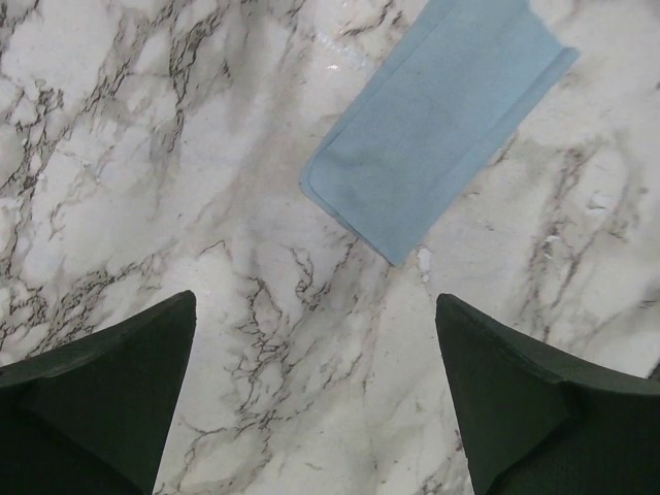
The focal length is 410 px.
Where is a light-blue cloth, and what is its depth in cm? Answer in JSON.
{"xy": [475, 62], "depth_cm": 19.7}
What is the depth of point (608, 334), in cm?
22.7
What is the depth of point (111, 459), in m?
0.092
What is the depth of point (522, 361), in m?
0.084
